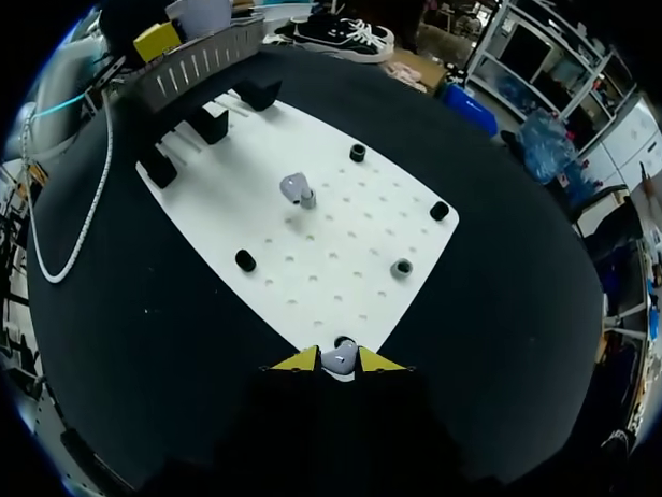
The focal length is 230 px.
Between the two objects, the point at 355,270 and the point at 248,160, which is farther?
the point at 248,160

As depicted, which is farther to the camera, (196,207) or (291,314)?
(196,207)

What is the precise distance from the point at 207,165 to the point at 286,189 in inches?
3.95

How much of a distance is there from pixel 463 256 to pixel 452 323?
2.20 inches

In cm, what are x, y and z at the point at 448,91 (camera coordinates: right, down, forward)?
(61.0, -85.0, 87.5)

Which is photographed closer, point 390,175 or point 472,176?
point 390,175

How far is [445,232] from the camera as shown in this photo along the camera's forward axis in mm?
163

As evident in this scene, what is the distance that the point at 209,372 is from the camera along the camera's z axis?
4.85 inches

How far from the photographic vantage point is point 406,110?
0.753ft

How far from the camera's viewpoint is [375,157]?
18.2cm

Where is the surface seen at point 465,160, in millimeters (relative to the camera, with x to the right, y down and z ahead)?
(148, -100, 207)

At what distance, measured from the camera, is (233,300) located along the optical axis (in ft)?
0.463

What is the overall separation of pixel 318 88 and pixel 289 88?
1.42 inches

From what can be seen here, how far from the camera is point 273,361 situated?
129mm

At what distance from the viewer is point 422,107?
0.238 metres

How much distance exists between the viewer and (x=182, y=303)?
13.8cm

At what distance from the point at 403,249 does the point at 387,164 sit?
7.8 centimetres
